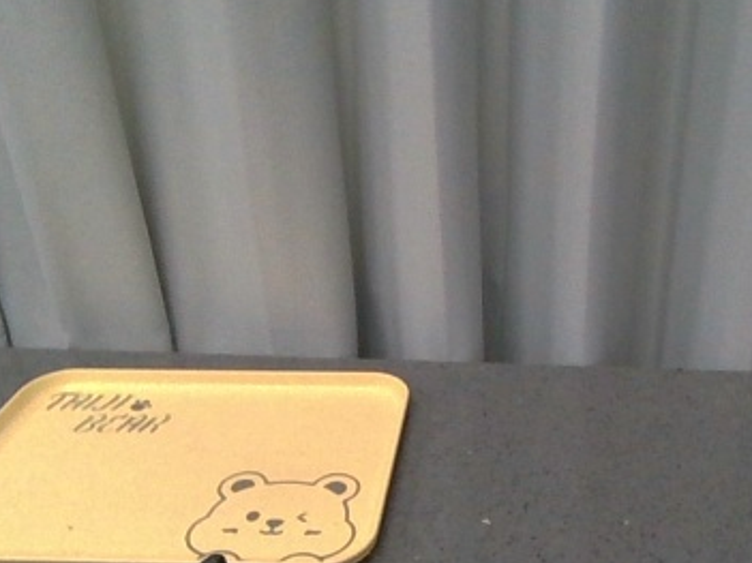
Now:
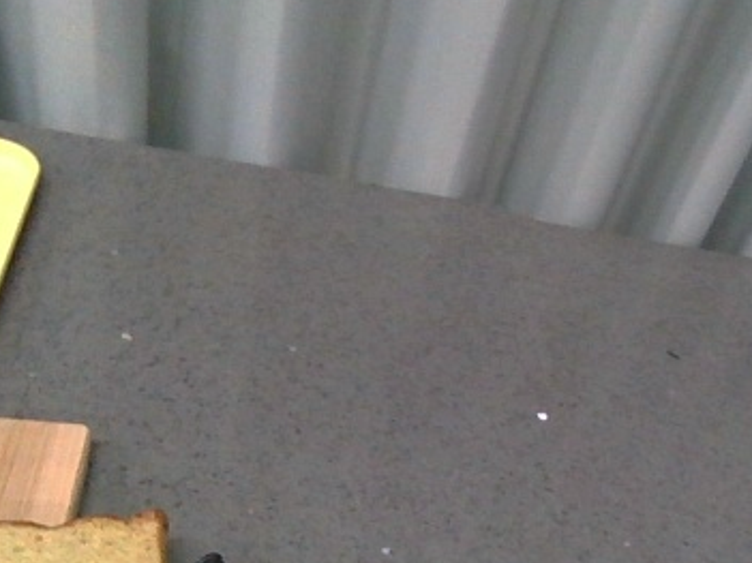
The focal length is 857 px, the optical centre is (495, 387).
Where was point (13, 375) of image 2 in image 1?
[403, 559]
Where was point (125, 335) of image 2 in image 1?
[485, 520]
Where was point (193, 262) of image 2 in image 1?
[533, 454]
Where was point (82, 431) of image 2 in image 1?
out of view
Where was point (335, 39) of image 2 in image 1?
[633, 250]
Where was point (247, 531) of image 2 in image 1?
out of view
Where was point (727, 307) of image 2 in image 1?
out of view
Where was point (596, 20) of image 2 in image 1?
out of view
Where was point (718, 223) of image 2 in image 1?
out of view
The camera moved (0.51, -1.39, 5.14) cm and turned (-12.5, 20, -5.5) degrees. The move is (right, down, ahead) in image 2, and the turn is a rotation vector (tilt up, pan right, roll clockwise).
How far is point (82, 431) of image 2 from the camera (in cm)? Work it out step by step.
In image 1: out of view, so can't triangulate
Estimated depth ~ 38.3 cm
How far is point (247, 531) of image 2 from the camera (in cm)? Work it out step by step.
In image 1: out of view, so can't triangulate
Estimated depth ~ 38.8 cm
